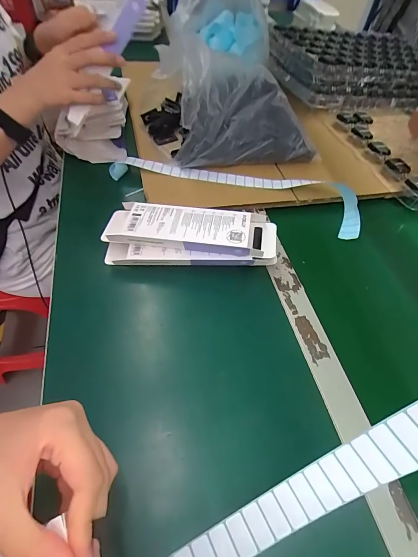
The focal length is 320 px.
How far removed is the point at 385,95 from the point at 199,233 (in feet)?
2.237

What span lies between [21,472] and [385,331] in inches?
27.54

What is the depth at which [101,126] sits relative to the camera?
22.55 inches

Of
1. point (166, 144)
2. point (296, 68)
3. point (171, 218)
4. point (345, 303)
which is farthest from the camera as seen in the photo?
point (296, 68)

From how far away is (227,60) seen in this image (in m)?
0.575

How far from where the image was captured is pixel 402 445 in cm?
20.6

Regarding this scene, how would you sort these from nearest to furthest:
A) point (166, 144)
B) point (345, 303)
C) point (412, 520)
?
point (412, 520), point (166, 144), point (345, 303)

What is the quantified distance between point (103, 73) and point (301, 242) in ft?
1.480

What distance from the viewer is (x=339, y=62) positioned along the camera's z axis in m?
0.714

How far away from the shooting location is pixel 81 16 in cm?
52.1

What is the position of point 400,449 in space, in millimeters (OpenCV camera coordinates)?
(125, 112, 208)

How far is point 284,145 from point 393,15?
1011 millimetres

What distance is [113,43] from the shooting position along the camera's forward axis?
1.481 ft

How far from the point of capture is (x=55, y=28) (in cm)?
57.2

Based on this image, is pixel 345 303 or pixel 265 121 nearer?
pixel 265 121

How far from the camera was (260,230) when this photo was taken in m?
0.462

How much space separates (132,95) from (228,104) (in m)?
0.285

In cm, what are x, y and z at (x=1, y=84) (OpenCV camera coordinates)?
(-33.1, -30.9, 50.9)

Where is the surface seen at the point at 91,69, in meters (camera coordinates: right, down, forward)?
(-0.168, -0.299, 0.457)

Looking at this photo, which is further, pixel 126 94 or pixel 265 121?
pixel 126 94

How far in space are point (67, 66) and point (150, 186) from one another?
0.680 feet

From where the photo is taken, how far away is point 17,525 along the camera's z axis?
0.542 feet

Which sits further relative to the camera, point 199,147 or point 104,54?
point 199,147
